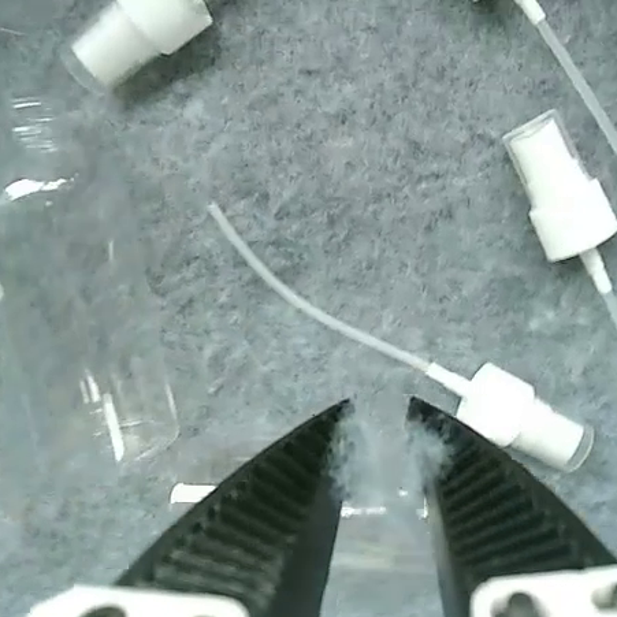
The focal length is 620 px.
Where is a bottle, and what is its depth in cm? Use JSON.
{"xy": [62, 235], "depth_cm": 20.8}
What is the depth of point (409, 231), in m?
0.206
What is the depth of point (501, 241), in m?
0.206
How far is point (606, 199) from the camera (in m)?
0.191
